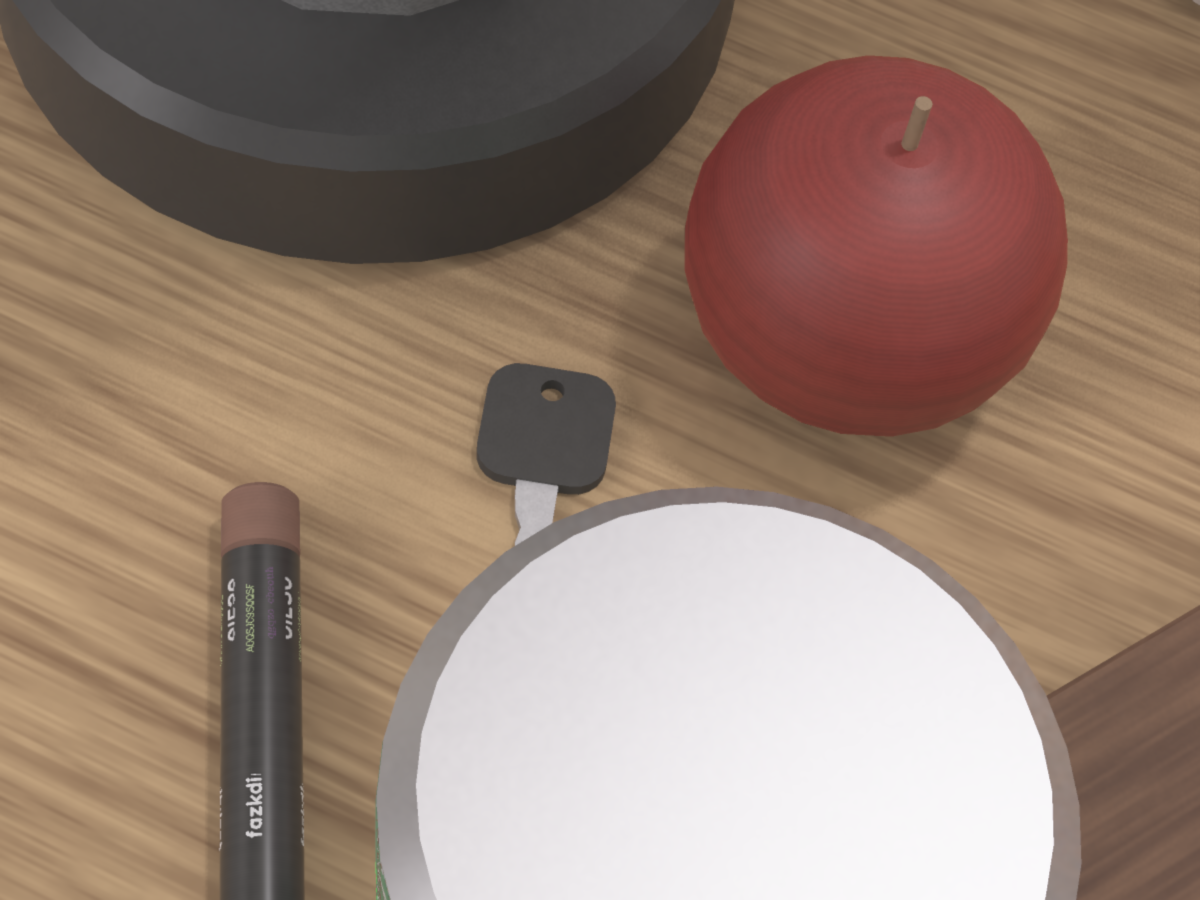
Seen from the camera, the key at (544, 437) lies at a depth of 375 millimetres.
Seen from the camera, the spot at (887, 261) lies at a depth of 338 millimetres.
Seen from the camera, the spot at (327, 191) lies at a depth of 368 millimetres.
